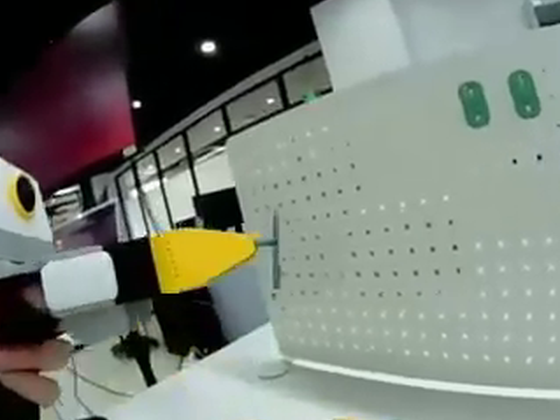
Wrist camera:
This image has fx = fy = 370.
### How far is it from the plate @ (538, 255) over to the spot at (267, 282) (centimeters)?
Roughly 39.1 cm in a straight line.

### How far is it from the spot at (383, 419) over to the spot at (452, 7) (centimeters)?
Roughly 290.7 cm in a straight line.

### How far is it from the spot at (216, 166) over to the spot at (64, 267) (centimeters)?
Roughly 506.0 cm in a straight line.

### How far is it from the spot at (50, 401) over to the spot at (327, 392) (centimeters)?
Roughly 38.5 cm in a straight line.

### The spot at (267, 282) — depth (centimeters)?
The spot at (267, 282) sits about 56.7 cm away.

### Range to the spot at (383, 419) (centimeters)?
36.1 cm, roughly.

